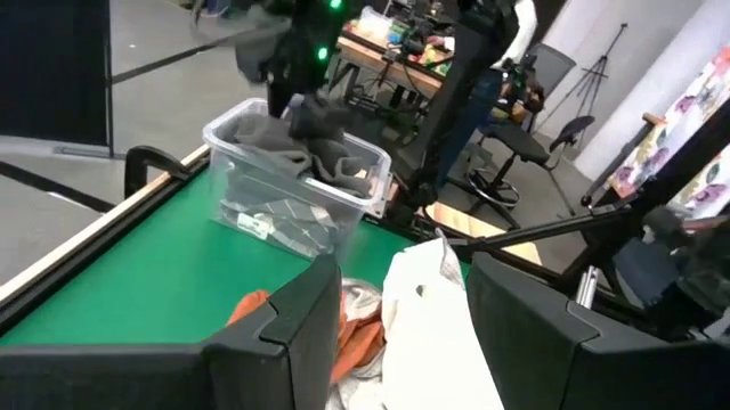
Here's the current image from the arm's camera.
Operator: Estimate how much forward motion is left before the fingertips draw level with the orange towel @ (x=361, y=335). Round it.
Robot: approx. 25 cm
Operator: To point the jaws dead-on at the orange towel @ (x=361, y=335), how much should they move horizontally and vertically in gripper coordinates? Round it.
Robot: left: 2 cm and down: 22 cm
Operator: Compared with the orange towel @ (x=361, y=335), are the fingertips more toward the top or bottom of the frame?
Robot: top
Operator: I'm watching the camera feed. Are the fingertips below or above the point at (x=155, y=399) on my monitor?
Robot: above
